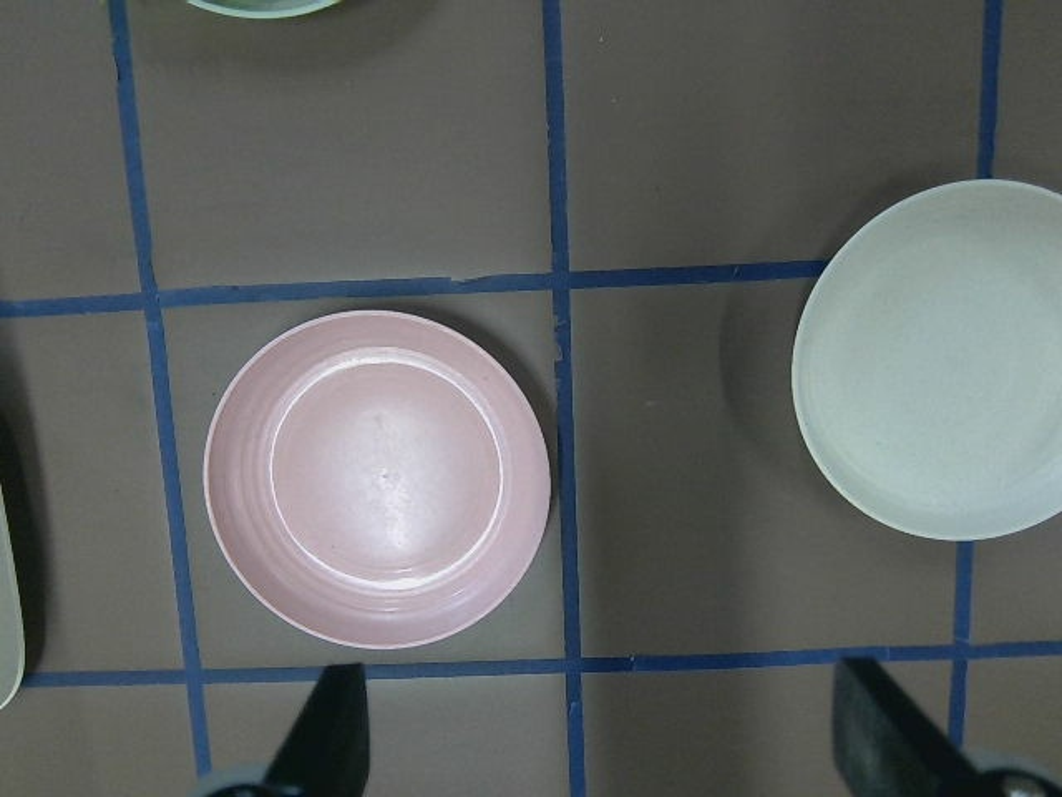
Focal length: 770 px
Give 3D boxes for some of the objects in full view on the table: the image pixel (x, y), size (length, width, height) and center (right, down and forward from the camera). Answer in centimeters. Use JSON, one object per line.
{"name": "pink plate", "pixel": [374, 479], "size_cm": [20.1, 20.0, 1.7], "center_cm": [-9.2, 5.0, 47.0]}

